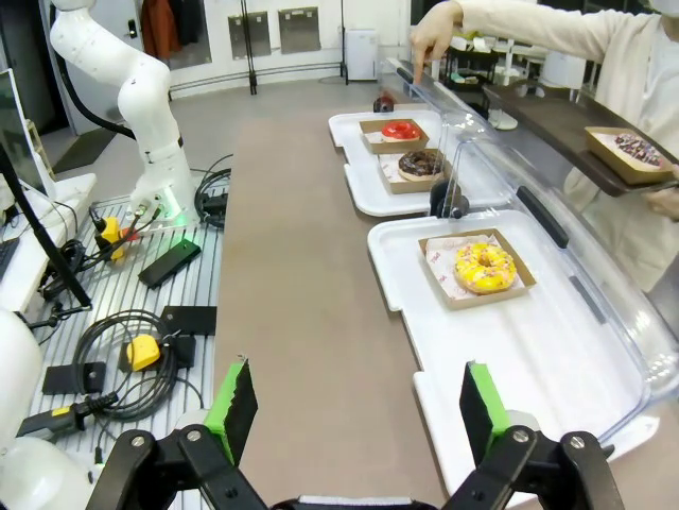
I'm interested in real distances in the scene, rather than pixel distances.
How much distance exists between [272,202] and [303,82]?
11.620 feet

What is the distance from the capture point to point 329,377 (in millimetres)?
457

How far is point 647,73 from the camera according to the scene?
1.548 feet

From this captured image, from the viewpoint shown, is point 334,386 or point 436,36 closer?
point 334,386

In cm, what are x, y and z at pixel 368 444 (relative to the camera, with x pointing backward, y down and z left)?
(-39.2, 20.0, -3.1)

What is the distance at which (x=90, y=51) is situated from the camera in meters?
0.608

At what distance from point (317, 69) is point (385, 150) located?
3.475m

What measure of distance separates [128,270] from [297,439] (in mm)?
638

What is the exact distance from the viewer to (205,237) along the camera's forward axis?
886mm

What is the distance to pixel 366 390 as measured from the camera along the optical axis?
44.2 cm

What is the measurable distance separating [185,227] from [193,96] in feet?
11.533

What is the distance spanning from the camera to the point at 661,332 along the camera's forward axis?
0.268 m

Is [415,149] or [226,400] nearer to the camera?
[226,400]

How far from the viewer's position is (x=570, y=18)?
1.769 ft

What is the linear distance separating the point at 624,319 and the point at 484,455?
26.5 cm

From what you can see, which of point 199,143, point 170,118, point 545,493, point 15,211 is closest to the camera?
point 545,493

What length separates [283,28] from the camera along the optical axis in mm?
3380

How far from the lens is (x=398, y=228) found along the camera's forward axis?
0.617m

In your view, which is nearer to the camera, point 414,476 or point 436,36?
point 414,476

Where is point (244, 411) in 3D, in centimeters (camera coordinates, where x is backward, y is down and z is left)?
(-12.1, 5.0, 3.3)

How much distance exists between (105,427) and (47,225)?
2.148 ft

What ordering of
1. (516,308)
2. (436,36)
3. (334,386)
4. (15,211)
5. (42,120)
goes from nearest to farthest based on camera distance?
(334,386), (516,308), (436,36), (15,211), (42,120)

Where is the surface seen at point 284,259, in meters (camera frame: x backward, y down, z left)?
(-0.612, -0.006, 0.090)
